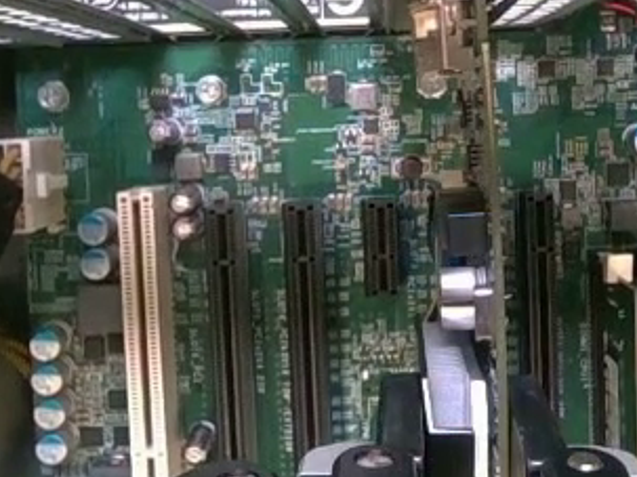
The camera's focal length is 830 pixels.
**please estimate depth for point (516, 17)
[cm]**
18.4 centimetres, roughly.

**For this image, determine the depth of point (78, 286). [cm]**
About 22.6 centimetres.

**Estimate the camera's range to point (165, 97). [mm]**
The camera is 221 millimetres from point (165, 97).

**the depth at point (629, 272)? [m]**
Maybe 0.198 metres.

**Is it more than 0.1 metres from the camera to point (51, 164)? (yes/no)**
yes

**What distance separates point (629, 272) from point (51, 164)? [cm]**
It's about 14.7 centimetres.

